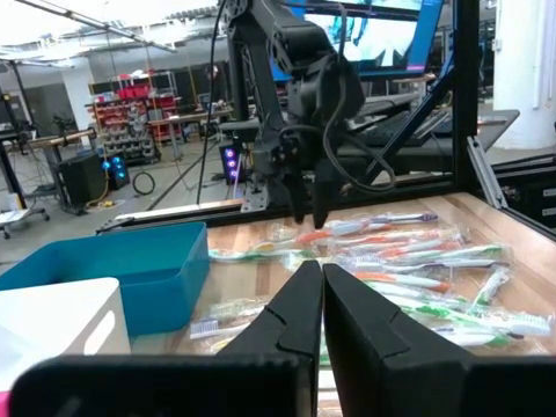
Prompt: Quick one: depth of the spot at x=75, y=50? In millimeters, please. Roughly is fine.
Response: ~4921 millimetres.

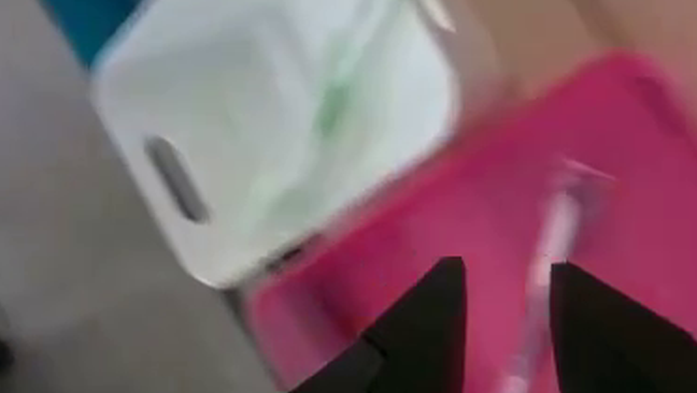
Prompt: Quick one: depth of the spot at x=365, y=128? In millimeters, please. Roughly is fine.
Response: ~351 millimetres.

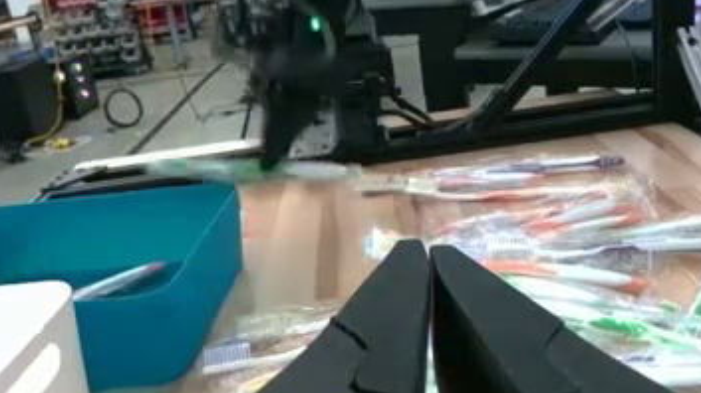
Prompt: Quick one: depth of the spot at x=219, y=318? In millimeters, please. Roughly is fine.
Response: ~471 millimetres.

